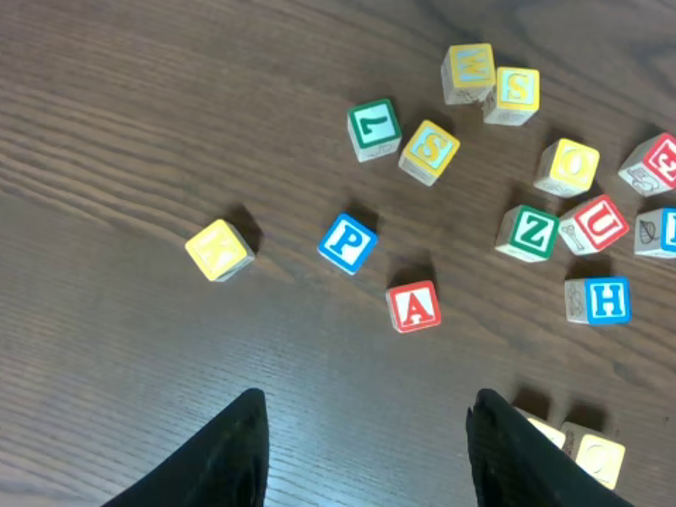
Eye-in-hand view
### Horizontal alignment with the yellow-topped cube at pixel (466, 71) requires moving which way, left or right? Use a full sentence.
Measured against the claw, the yellow-topped cube at pixel (466, 71) lies right.

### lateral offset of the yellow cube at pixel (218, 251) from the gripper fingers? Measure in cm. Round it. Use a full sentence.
The off-center distance of the yellow cube at pixel (218, 251) from the gripper centerline is 9 centimeters to the left.

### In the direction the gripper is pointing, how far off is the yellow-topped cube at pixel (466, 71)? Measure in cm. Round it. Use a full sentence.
Measured along the approach axis, the fingertips are short of the yellow-topped cube at pixel (466, 71) by 27 centimeters.

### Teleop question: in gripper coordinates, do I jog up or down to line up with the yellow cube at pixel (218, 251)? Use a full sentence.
For pointing at the yellow cube at pixel (218, 251), the required vertical shift in the gripper's own frame is down.

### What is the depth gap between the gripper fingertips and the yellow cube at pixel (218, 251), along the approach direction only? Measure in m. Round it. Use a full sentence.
The approach-axis offset between the TCP and the yellow cube at pixel (218, 251) is 0.20 meters.

